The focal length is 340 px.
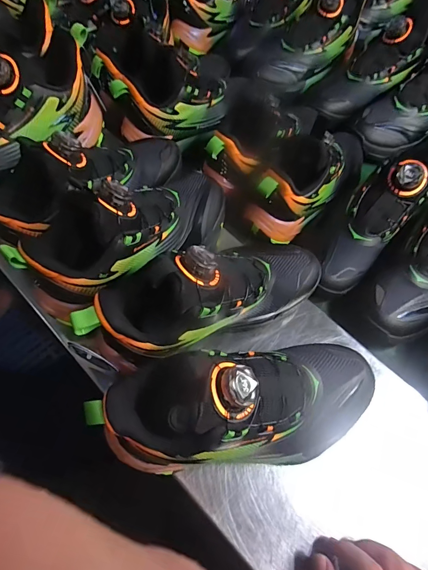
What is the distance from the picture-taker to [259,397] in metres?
0.25

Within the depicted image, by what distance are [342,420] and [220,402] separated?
143 millimetres

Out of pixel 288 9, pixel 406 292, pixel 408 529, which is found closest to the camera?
pixel 408 529

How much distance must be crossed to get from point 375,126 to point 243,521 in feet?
1.82

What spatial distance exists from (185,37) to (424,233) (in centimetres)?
55.4

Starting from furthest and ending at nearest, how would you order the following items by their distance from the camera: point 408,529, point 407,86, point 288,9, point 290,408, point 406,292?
point 288,9 → point 407,86 → point 406,292 → point 408,529 → point 290,408

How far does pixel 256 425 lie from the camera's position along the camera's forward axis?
9.86 inches

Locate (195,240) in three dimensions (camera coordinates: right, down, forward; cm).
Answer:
(-2.1, -4.9, 37.6)

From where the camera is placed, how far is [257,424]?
9.85 inches

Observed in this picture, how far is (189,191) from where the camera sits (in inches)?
15.06

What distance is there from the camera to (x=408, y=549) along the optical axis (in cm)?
31.3

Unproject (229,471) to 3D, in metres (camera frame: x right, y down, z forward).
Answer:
(0.014, 0.171, 0.310)

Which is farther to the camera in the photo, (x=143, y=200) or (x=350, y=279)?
(x=350, y=279)

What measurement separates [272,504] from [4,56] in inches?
20.50

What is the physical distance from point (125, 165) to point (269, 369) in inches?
10.40

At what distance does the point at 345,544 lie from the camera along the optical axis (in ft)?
0.90

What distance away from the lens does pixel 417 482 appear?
0.34m

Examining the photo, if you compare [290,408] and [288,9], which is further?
[288,9]

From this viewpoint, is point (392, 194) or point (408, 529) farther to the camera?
point (392, 194)

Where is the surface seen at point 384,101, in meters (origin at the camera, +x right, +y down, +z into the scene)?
(0.266, -0.286, 0.551)

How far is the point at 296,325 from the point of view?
387 mm

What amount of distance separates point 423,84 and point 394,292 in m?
0.38

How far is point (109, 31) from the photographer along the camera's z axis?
1.836 feet
